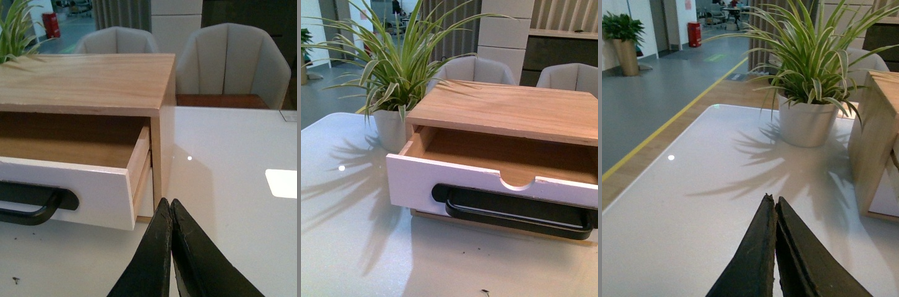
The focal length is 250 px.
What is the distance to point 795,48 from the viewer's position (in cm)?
58.7

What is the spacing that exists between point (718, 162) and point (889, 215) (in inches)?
15.03

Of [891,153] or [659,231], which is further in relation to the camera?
[659,231]

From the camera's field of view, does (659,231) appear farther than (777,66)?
No

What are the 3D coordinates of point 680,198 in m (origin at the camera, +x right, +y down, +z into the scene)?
(-0.143, 0.101, 0.501)

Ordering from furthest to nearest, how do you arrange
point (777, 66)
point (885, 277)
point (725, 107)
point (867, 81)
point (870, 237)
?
point (725, 107)
point (777, 66)
point (867, 81)
point (870, 237)
point (885, 277)

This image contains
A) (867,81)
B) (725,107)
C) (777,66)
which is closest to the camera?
(867,81)

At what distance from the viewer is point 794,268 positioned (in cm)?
6.9

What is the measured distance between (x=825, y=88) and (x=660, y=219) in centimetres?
46.2

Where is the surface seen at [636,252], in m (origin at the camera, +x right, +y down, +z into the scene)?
(-0.182, 0.166, 0.389)

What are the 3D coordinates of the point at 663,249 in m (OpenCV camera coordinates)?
(-0.141, 0.164, 0.396)

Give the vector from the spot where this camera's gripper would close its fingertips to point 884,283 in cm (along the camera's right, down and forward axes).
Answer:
(18.8, 17.5, 25.5)

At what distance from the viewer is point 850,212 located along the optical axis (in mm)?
474

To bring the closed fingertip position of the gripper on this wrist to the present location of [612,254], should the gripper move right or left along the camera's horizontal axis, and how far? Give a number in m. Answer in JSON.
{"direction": "left", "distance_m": 0.228}

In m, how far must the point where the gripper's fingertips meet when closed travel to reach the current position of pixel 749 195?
0.418

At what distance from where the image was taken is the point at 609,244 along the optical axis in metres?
0.399

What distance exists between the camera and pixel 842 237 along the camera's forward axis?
0.423 metres

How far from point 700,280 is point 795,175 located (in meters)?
0.313

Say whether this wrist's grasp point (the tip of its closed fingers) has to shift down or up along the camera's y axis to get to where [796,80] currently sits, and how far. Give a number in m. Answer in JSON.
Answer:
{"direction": "up", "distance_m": 0.187}

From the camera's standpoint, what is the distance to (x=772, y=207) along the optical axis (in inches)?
3.52

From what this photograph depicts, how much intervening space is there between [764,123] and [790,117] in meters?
0.170

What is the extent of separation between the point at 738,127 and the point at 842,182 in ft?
1.179

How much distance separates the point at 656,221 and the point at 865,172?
398 mm

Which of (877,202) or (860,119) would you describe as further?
(860,119)

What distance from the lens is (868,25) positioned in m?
0.546

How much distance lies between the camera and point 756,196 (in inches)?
20.13

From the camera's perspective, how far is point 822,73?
0.577 metres
